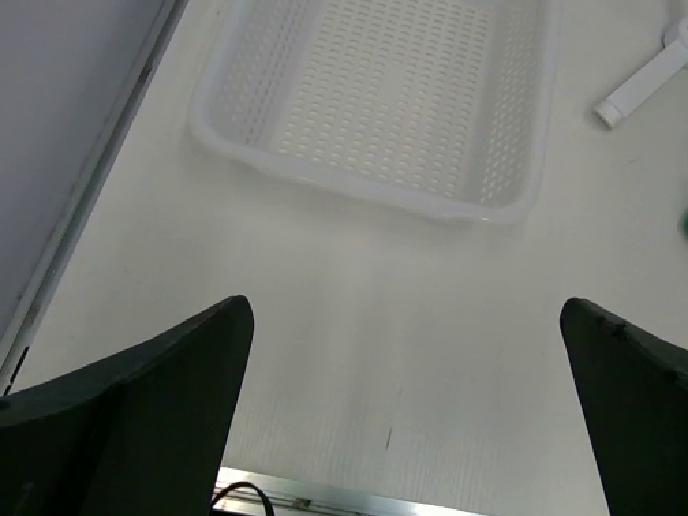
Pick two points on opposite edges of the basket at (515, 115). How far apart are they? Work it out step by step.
True size ~ 26.1 cm
Edge pixels: (226, 29), (548, 73)
Size in pixels = sqrt((548 - 226)**2 + (73 - 29)**2) = 325 px
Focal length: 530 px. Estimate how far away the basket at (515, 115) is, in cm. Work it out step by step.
Depth = focal length * true size / size in pixels = 530 * 26.1 / 325 = 42.6 cm
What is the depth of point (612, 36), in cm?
62.3
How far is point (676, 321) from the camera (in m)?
0.500
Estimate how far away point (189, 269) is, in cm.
44.1
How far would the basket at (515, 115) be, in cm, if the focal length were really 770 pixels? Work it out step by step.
Depth = focal length * true size / size in pixels = 770 * 26.1 / 325 = 61.8 cm
